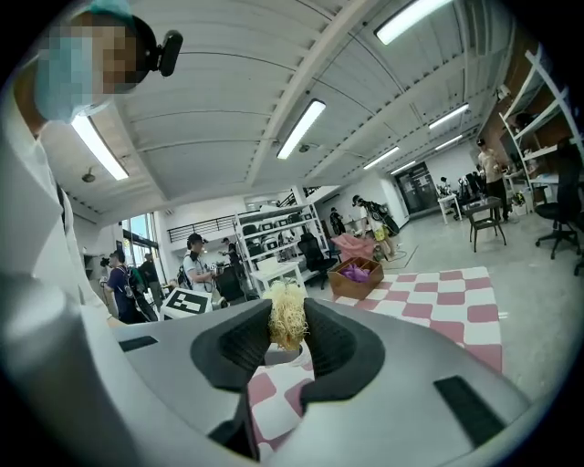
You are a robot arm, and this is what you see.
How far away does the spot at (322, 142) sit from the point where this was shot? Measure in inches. about 107.7 inches
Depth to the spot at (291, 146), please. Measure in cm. about 204.3 centimeters
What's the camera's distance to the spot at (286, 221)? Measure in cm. about 327.6 centimeters
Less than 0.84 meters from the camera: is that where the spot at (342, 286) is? yes
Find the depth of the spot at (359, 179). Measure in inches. about 194.5 inches
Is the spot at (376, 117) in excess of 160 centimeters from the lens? yes
